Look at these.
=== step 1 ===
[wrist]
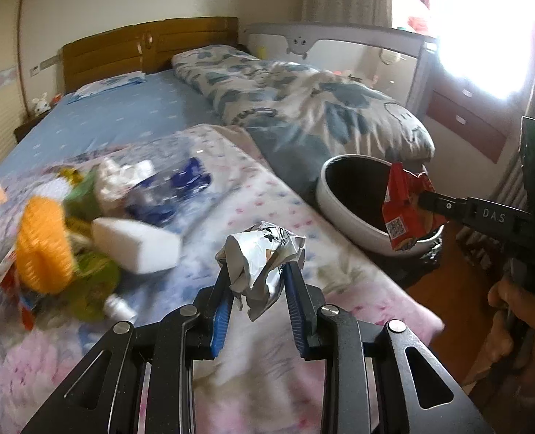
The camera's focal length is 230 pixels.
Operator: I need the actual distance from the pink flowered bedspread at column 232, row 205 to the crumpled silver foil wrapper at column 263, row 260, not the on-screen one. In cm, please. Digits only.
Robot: 15.7
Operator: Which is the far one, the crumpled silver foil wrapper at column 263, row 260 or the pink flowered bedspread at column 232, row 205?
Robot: pink flowered bedspread
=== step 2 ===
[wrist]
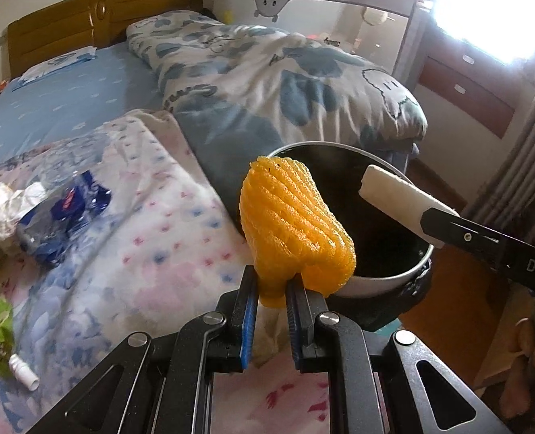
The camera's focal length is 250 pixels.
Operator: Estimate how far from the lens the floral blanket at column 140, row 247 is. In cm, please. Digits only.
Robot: 19.1
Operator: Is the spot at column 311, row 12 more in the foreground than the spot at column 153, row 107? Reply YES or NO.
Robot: NO
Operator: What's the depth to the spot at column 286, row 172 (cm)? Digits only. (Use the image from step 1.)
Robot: 38.2
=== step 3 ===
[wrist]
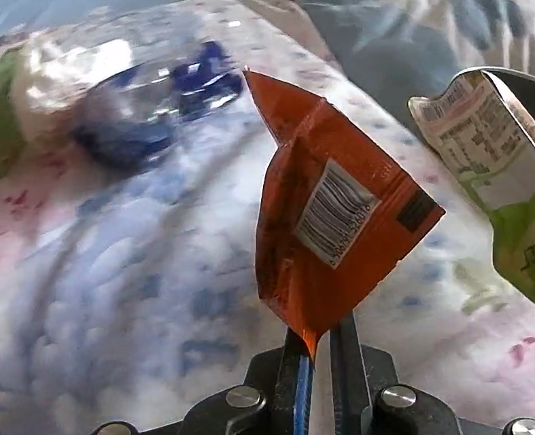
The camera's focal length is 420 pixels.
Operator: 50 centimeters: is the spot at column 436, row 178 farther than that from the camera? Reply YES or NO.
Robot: NO
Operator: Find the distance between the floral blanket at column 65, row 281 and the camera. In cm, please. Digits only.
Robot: 17.3
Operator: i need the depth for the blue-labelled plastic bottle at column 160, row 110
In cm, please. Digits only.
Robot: 20.4
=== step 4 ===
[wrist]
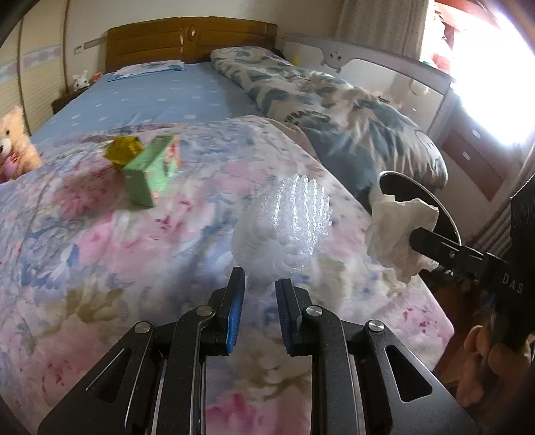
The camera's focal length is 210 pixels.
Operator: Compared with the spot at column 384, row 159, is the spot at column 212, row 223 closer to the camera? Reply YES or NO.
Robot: YES
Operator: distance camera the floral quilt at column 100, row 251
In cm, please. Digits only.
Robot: 15.8
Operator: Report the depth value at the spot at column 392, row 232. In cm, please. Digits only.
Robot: 13.0
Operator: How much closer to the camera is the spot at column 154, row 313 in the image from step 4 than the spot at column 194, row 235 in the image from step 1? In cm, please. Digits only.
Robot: 8.8
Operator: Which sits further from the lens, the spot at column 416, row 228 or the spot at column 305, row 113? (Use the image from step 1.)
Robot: spot at column 305, row 113
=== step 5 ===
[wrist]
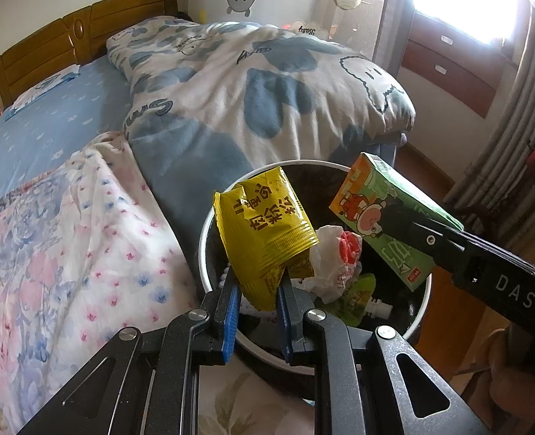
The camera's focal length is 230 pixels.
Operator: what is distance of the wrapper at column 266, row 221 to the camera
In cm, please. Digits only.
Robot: 10.7
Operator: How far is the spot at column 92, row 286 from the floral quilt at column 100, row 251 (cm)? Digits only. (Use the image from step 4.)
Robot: 3.8
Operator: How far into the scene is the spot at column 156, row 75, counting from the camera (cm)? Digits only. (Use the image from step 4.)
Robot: 111.5
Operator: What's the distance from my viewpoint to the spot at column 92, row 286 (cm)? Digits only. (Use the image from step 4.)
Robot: 13.3
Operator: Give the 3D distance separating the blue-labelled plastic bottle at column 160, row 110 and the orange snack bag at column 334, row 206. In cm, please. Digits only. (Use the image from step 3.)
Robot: 14.3
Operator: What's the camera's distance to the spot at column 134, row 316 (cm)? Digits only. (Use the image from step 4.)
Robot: 12.8
